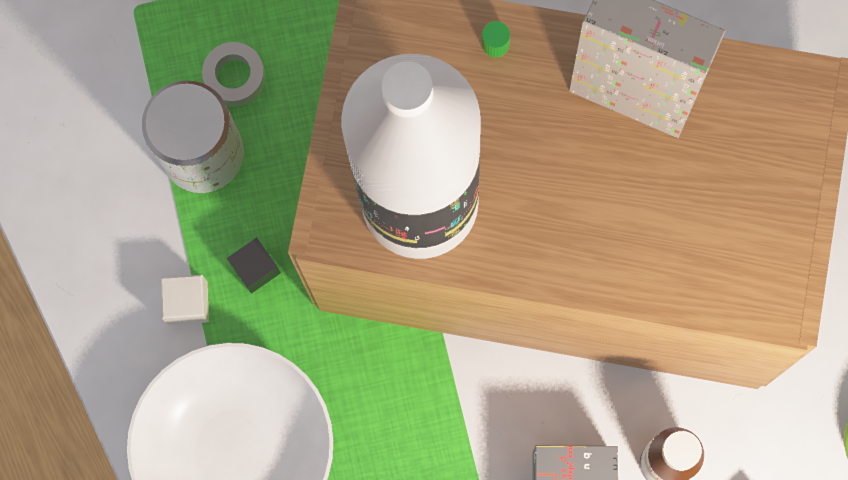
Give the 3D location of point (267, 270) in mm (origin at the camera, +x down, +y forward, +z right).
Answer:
(26, 1609, -135)

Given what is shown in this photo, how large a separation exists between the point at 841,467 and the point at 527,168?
42.0 centimetres

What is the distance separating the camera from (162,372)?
5.180 feet

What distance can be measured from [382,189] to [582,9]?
553 millimetres

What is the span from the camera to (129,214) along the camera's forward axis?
1.656 m

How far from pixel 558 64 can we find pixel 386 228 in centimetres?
21.0

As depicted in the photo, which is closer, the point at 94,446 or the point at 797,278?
the point at 797,278

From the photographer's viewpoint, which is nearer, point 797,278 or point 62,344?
point 797,278

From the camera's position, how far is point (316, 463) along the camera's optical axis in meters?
1.583

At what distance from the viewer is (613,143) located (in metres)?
1.409

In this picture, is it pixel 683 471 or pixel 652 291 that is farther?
pixel 683 471

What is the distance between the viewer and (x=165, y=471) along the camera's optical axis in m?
1.594

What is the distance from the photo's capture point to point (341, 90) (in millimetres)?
1422

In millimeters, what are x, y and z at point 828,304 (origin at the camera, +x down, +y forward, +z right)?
(56, 1626, 353)

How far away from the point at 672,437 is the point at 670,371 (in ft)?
0.436

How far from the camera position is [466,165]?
1.181m

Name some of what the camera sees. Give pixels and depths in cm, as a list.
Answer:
- block (184, 299): 160.1 cm

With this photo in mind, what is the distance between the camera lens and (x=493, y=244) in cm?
139.6
